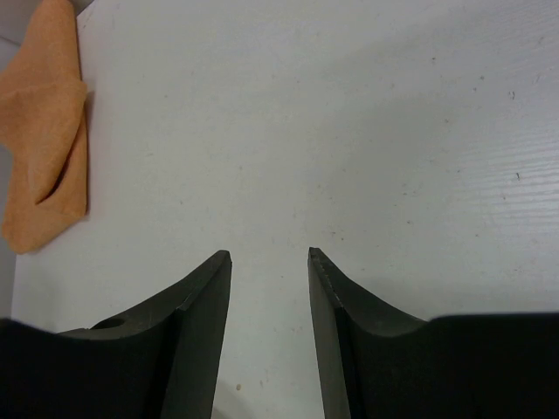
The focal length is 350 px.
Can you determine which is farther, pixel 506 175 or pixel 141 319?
pixel 506 175

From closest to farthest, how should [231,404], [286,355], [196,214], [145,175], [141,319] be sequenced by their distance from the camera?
[141,319] < [286,355] < [231,404] < [196,214] < [145,175]

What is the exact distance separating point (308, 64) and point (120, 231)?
0.272 m

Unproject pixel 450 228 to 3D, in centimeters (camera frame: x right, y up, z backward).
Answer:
(9.3, -0.9, -18.9)

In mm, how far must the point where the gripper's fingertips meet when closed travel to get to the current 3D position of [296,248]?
98

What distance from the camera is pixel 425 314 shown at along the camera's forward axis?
192 millimetres

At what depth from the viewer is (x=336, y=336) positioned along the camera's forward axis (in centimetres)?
7.1

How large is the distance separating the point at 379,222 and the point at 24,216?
0.539 metres

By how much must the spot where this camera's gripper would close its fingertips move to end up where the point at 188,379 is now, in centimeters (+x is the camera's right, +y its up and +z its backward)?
(-1.7, -2.0, 6.8)

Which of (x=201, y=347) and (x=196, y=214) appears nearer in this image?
(x=201, y=347)

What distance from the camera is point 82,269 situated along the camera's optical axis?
437 millimetres

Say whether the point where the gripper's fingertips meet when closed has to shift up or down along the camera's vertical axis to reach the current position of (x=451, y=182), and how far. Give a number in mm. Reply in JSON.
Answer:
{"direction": "up", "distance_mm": 35}

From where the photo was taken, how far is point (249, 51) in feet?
0.949

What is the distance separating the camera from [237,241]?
0.279m

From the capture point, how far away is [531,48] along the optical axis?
17.5cm

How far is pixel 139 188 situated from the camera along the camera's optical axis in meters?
0.368

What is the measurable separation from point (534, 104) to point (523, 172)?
0.035 meters

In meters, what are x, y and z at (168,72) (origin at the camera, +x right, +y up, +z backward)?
(-0.118, 0.146, -0.358)

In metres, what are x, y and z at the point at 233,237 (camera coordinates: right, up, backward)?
(-0.039, -0.021, -0.281)

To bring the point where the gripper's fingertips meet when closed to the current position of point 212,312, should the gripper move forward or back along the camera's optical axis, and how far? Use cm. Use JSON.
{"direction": "back", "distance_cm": 4.1}

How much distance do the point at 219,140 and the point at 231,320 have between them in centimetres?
15.1

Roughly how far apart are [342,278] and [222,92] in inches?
9.58

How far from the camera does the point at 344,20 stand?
24.2cm

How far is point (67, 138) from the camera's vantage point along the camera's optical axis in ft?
1.449

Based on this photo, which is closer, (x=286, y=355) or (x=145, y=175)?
(x=286, y=355)

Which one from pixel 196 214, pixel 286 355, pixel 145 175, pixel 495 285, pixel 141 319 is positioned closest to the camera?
pixel 141 319

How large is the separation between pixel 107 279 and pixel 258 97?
27.5 centimetres
